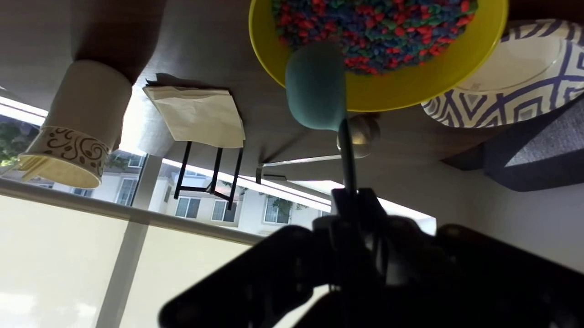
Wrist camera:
[INFO] the yellow bowl-like plate at pixel column 392, row 93 depth (from camera): 13.1 inches.
[INFO] point-to-point distance pixel column 58, row 57–the yellow bowl-like plate at pixel column 392, row 93: 17.7 inches.
[INFO] the metal ladle at pixel column 362, row 135 distance to camera: 18.8 inches.
[INFO] the white plate at pixel column 506, row 68 z-depth: 13.0 inches.
[INFO] estimated 3D distance, the white plate at pixel column 506, row 68 to the metal ladle at pixel column 362, row 135: 7.6 inches.
[INFO] Distance (pixel column 540, row 79, pixel column 440, row 129): 7.0 inches.
